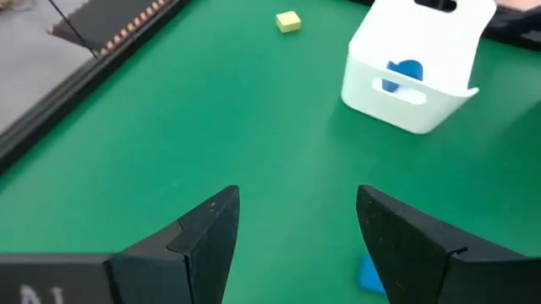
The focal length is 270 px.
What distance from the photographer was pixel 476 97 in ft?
1.218

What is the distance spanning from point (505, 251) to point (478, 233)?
0.279 metres

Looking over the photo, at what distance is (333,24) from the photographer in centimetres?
44.8

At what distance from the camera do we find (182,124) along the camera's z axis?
0.345 meters

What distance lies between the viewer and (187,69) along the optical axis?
0.393 m

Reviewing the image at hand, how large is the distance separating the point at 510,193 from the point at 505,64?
8.67 inches

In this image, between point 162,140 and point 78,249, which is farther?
point 162,140

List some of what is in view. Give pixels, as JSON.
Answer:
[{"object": "lone blue block", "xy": [370, 274]}]

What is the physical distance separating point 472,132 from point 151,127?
1.327 ft

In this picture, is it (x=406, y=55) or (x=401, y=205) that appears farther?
(x=406, y=55)

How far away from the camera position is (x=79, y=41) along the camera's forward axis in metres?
1.633

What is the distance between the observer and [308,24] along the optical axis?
446 millimetres

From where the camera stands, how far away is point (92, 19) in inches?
68.14

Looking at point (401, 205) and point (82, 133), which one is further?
point (82, 133)

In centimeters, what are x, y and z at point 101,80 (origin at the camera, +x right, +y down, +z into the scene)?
(-23.6, -10.2, 37.4)

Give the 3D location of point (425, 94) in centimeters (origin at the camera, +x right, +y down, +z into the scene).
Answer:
(15.8, -6.3, 28.2)

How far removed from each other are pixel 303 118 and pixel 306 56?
117 mm

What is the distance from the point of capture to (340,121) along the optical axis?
35.0 centimetres
